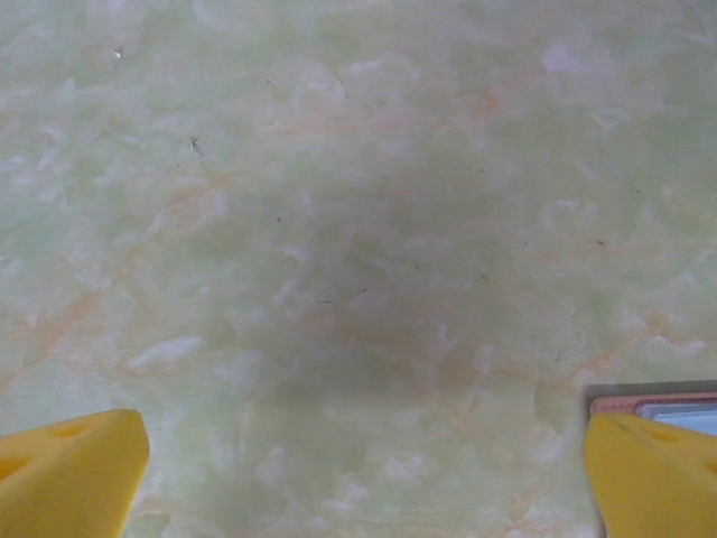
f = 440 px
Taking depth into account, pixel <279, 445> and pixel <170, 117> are 150 mm apart.
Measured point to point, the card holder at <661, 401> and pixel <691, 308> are 42 mm apart.
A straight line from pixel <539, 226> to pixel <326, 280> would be 94 mm long.
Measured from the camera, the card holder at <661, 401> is 171 mm away.
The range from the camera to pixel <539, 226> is 188 mm.
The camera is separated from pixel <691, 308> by 181 mm.
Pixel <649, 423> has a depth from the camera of 81 mm.
